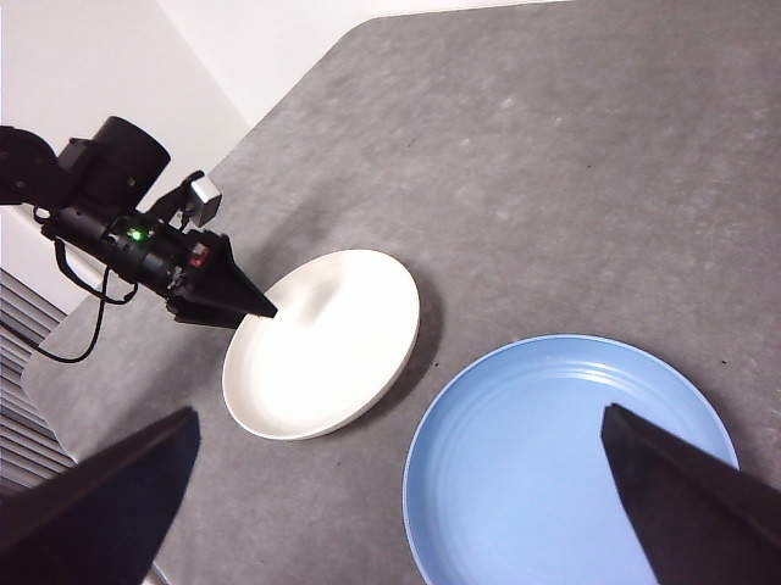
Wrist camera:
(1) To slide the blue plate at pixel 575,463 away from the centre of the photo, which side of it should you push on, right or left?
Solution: left
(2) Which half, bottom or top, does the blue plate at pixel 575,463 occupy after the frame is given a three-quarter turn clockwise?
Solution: top
